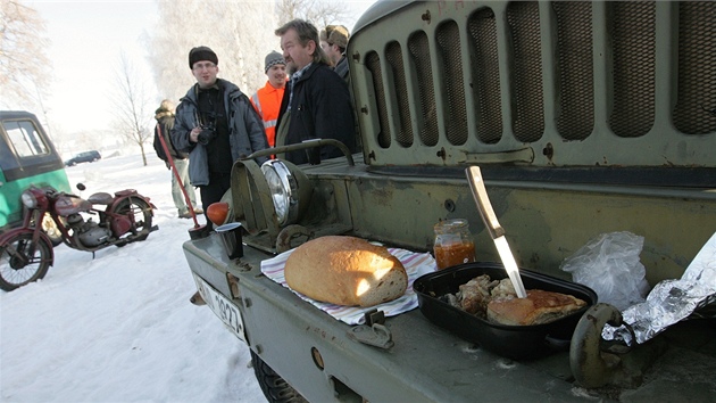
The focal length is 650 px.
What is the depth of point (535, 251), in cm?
144.2
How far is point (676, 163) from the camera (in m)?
1.204
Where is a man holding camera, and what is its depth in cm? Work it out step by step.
Pixel: (215, 126)
Edges: (206, 47), (208, 224)
Apparent span = sqrt((208 - 206)^2 + (224 - 47)^2) = 177 px
Physical span: about 104.9 cm
Depth = focal length * physical span / apparent span = 650 * 104.9 / 177 = 385.2 cm
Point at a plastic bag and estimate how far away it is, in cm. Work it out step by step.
Pixel: (610, 269)
Edges: (579, 249), (648, 289)
Apparent span = sqrt((648 - 579)^2 + (289 - 249)^2) = 80 px
Physical span: about 15.2 cm
Depth = focal length * physical span / apparent span = 650 * 15.2 / 80 = 123.5 cm
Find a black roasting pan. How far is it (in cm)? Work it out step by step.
Pixel: (499, 332)
Edges: (413, 287), (574, 326)
Apparent span = sqrt((574 - 413)^2 + (326 - 287)^2) = 166 px
Physical span: about 31.2 cm
Depth = focal length * physical span / apparent span = 650 * 31.2 / 166 = 122.2 cm
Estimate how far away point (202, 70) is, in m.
3.773
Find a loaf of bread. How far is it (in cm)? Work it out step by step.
Pixel: (346, 271)
Edges: (285, 264), (407, 279)
Apparent span = sqrt((407 - 285)^2 + (279 - 264)^2) = 123 px
Physical span: about 28.5 cm
Depth = focal length * physical span / apparent span = 650 * 28.5 / 123 = 150.6 cm
